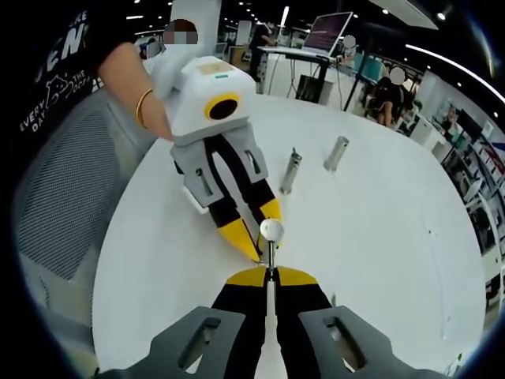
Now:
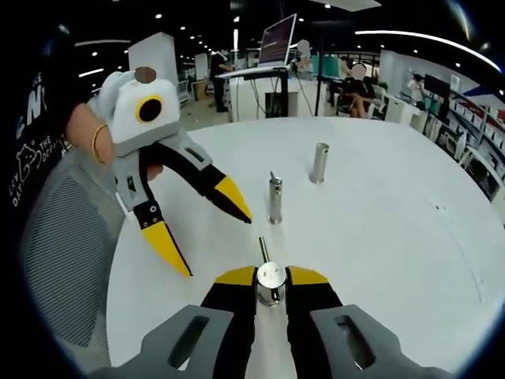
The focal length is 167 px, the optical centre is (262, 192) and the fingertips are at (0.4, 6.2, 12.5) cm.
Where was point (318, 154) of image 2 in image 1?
[337, 145]
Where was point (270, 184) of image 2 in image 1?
[291, 157]
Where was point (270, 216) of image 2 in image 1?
[281, 186]
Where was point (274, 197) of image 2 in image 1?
[291, 170]
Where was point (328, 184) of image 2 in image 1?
[339, 175]
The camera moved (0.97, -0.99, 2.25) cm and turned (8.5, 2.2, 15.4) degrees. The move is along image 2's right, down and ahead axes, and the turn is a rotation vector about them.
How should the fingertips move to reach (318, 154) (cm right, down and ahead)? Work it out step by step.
Same point in image 1: (337, 145)
Lens distortion: small
Without the rotation = (337, 145) rotated by (-8.5, -2.2, -15.4) degrees = (316, 155)
Disparity in x = 316 - 318 = -2 px, too small to triangulate
Depth by eye ≈ 23.2 cm
Right of the camera ≈ 8.1 cm
Down from the camera ≈ -5.7 cm
Offset = (right, down, depth) - fingertips = (8.1, -5.7, 23.2) - (0.4, 6.2, 12.5) = (7.7, -11.9, 10.7) cm
Is that point where the fingertips would close? no
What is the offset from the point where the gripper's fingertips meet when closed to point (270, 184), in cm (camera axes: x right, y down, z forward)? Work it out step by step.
Same point in image 1: (291, 157)
Lens distortion: small
Without the rotation = (291, 157) rotated by (-8.5, -2.2, -15.4) degrees = (277, 177)
Disparity in x = 277 - 270 = 7 px, too small to triangulate
Depth by eye ≈ 17.0 cm
Right of the camera = (x - centre x) · depth / focal length = (270 - 262) · 17.0 / 167 = 0.8 cm
Down from the camera = (y - centre y) · depth / focal length = (184 - 192) · 17.0 / 167 = -0.8 cm
Offset = (right, down, depth) - fingertips = (0.8, -0.8, 17.0) - (0.4, 6.2, 12.5) = (0.4, -7.0, 4.5) cm
Is that point where the fingertips would close? no
